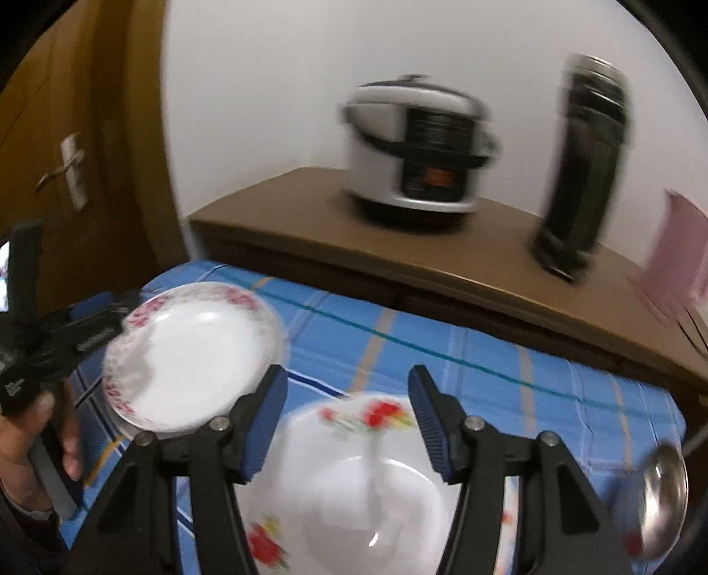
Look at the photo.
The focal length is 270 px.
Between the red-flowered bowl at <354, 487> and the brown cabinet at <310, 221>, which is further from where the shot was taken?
The brown cabinet
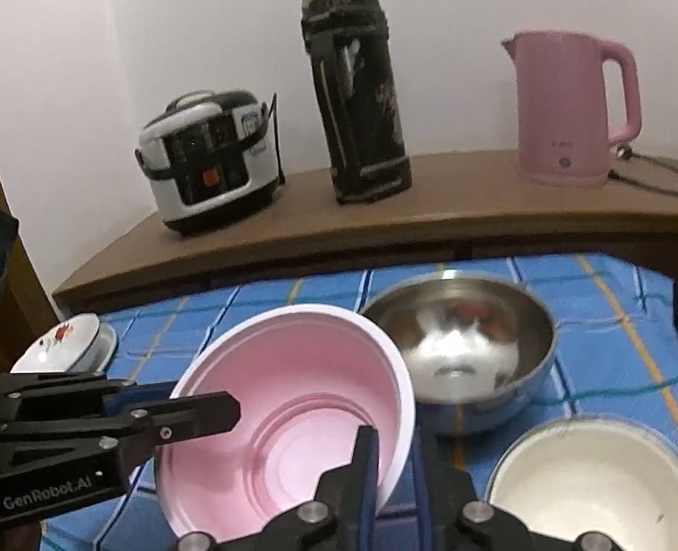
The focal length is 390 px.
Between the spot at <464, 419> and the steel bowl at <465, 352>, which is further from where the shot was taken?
The steel bowl at <465, 352>
